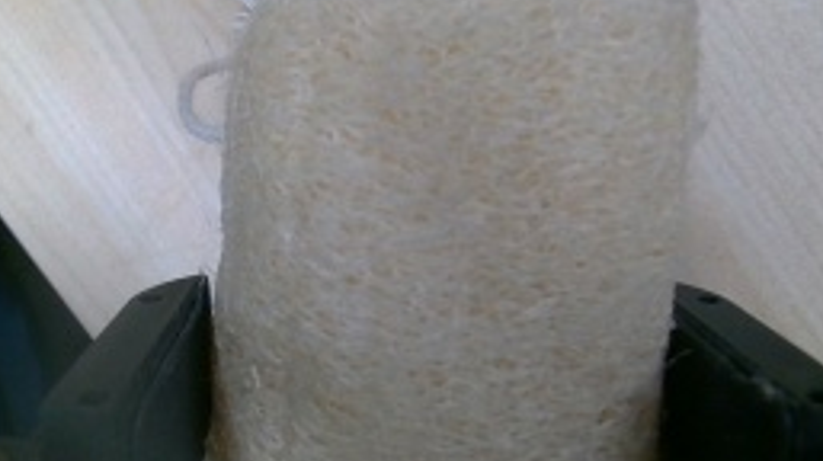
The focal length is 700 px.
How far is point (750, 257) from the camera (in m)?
0.135
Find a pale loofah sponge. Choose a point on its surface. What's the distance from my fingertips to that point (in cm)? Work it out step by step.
Where the fingertips would meet: at (412, 321), depth ≈ 11.2 cm
Pale loofah sponge: at (440, 296), depth ≈ 7.1 cm
Ahead = object depth − fingertip depth = 7.1 − 11.2 = -4.1 cm
Right of the fingertips ≈ 0.0 cm
Down from the fingertips ≈ -0.5 cm
Total distance = √(ahead² + right² + down²) = √((-4.1)² + 0.0² + (-0.5)²) = 4.1 cm
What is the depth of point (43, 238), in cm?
17.8
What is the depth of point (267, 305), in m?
0.077
